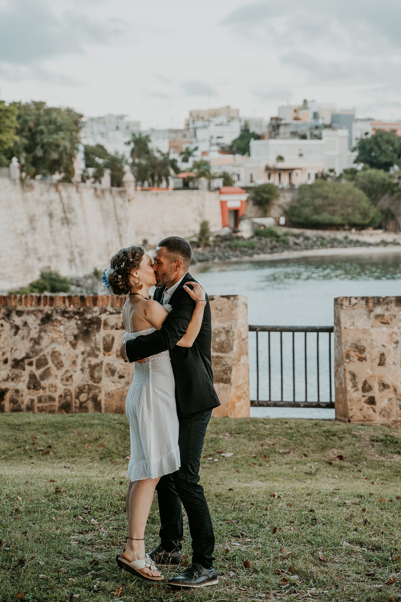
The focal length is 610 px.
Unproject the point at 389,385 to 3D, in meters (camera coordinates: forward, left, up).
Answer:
(5.66, -1.75, -0.78)

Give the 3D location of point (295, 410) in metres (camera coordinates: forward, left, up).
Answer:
(11.05, -1.72, -1.97)

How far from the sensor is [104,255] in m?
41.1

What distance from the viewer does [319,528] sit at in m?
3.14

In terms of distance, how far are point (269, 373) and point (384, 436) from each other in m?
1.60

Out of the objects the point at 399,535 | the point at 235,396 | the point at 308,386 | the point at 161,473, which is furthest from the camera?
the point at 308,386

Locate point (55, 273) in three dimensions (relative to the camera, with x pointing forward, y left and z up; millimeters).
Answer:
(29204, 6855, 1295)

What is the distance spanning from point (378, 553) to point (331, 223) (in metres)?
61.3

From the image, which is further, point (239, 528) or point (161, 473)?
point (239, 528)

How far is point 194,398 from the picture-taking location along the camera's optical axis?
2.60 metres

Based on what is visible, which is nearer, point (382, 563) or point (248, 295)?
point (382, 563)

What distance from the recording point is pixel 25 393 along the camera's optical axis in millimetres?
6151

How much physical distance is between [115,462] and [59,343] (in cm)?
171

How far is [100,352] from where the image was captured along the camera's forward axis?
6003 mm

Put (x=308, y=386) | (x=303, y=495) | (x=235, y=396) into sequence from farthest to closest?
1. (x=308, y=386)
2. (x=235, y=396)
3. (x=303, y=495)

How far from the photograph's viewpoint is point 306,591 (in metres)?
2.51

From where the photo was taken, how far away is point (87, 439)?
17.0ft

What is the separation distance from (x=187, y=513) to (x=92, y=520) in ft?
2.98

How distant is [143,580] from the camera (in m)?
2.58

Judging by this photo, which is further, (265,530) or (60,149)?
(60,149)

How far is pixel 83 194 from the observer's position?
1434 inches

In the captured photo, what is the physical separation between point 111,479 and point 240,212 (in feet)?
193

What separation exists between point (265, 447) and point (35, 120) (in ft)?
92.9
